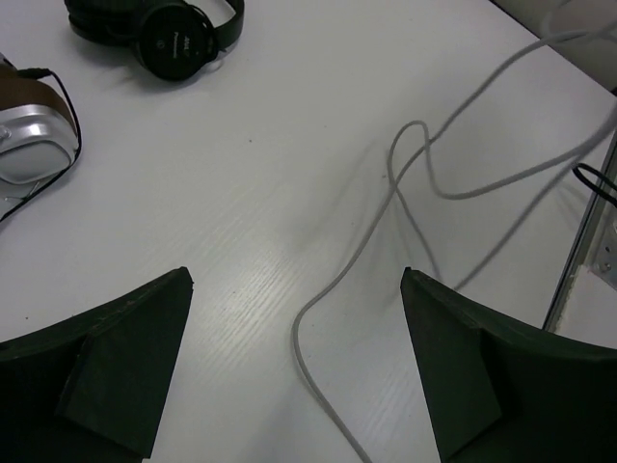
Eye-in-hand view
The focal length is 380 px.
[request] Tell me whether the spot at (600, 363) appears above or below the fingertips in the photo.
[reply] The spot at (600, 363) appears below the fingertips in the photo.
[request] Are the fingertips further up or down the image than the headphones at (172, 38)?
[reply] In the image, the fingertips appear further down.
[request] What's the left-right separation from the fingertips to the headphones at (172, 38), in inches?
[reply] 4.6 inches left, approximately.
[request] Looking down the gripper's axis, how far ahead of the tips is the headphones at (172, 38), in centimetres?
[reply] Around 27.2 centimetres forward.
